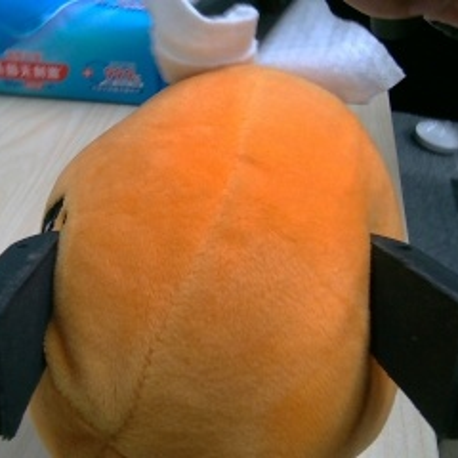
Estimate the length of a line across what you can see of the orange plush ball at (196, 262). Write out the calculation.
Real size ~ 6.3 cm
Edges: (57, 255), (368, 271)
Apparent size = sqrt((368 - 57)**2 + (271 - 255)**2) = 311 px
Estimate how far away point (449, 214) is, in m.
1.236
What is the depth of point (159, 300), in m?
0.073
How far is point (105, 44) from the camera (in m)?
0.281
